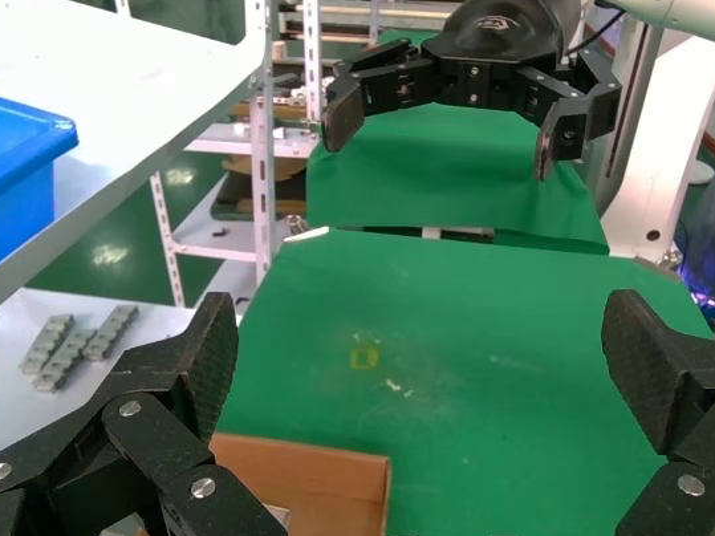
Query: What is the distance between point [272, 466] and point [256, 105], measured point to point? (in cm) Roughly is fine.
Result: Roughly 45 centimeters.
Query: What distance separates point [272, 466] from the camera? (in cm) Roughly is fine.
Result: Maybe 51 centimeters.
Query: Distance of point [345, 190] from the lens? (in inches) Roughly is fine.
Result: 56 inches, roughly.
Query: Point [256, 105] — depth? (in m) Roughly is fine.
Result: Looks like 0.74 meters.
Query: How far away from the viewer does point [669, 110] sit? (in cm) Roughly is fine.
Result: I'd estimate 169 centimeters.
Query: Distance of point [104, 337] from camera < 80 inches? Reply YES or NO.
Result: YES
